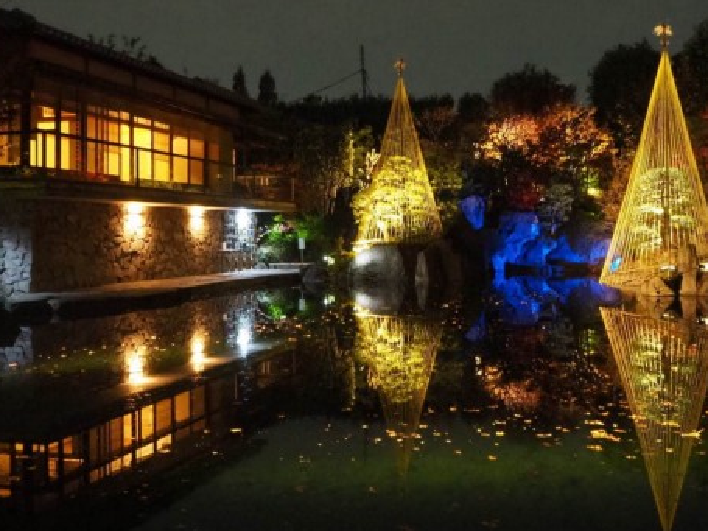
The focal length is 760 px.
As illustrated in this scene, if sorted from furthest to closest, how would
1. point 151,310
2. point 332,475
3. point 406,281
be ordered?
1. point 406,281
2. point 151,310
3. point 332,475

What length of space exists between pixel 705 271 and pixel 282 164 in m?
15.3

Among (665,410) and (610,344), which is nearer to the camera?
(665,410)

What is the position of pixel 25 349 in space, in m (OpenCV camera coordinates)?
(-4.85, 1.23, 11.66)

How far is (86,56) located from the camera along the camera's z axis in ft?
62.9

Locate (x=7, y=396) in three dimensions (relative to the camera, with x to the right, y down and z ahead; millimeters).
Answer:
(-3688, 1385, 8426)

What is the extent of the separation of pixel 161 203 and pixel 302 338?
904 cm

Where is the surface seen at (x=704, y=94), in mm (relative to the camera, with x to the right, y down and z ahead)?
(13859, -6772, 28916)

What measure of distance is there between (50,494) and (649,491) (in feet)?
13.6

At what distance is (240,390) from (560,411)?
357 centimetres

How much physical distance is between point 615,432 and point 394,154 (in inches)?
656

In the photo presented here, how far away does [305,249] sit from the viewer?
28.1 m

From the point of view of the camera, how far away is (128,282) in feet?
66.3

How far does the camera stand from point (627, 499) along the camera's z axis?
512cm

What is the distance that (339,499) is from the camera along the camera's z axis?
17.4ft

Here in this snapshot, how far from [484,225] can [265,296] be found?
14.1m

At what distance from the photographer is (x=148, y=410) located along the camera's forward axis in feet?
25.5

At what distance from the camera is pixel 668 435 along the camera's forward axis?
6.58m

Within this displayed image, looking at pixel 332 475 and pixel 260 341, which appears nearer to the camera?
pixel 332 475

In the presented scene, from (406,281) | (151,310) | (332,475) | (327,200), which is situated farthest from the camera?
(327,200)

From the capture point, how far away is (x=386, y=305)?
18096 millimetres

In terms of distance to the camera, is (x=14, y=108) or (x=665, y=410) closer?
(x=665, y=410)

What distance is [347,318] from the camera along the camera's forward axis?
1558cm
